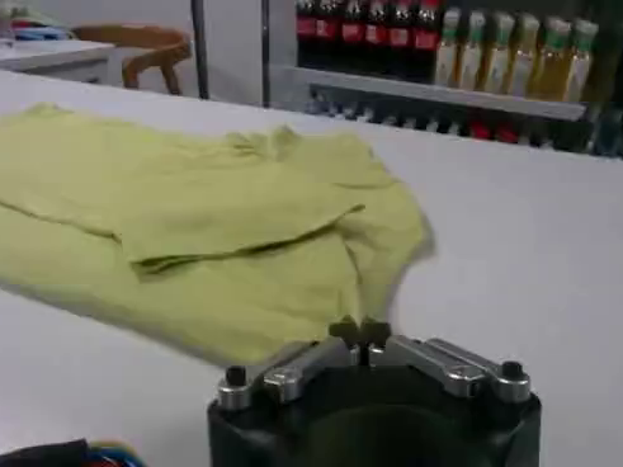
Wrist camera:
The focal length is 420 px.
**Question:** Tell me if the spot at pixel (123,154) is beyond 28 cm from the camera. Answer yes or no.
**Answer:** yes

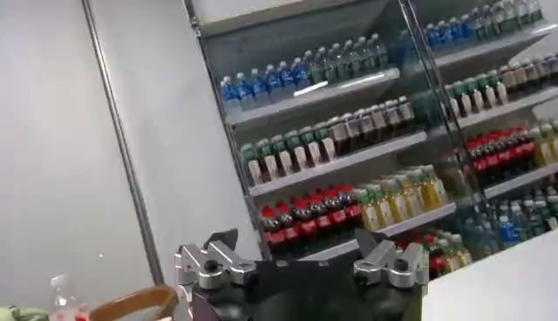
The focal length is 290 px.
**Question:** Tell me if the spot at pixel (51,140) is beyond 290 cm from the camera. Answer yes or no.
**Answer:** no

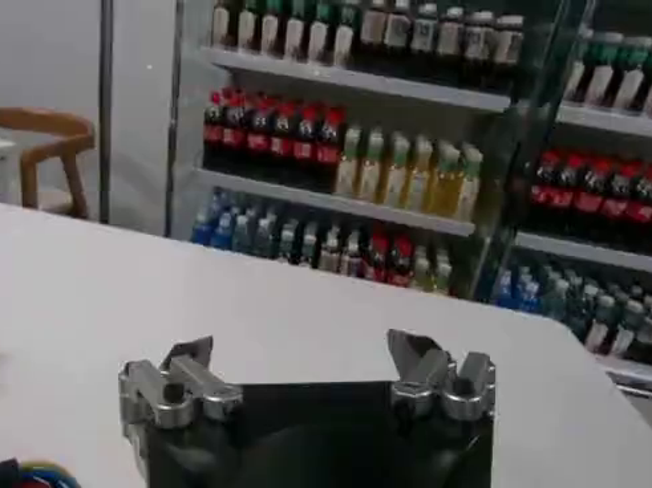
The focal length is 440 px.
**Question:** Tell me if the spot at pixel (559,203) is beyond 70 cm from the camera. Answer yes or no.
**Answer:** yes

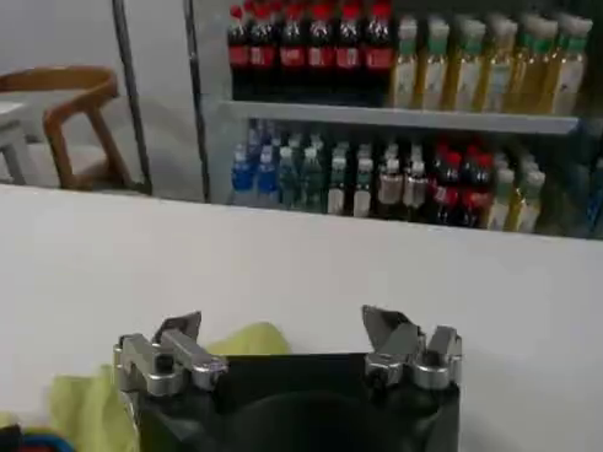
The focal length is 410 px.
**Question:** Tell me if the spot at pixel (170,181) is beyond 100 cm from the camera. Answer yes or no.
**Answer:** yes

